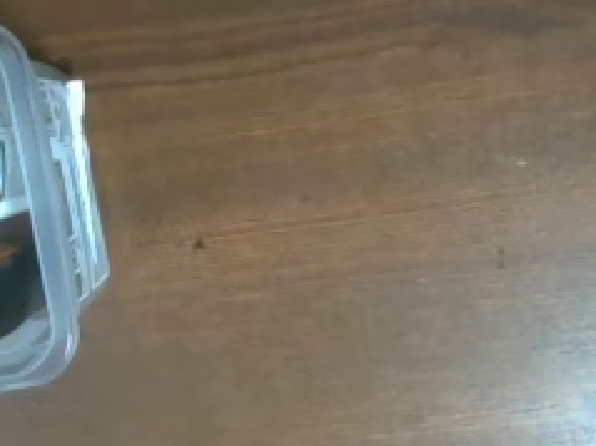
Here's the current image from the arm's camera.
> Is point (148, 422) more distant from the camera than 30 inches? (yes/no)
No
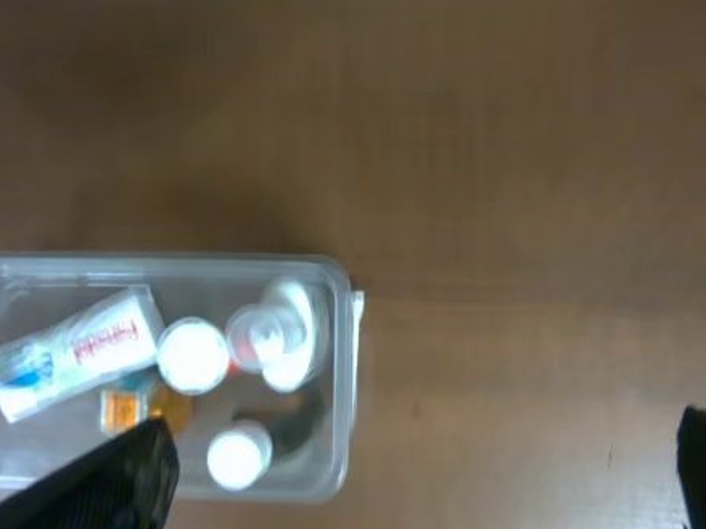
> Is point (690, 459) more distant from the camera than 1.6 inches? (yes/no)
Yes
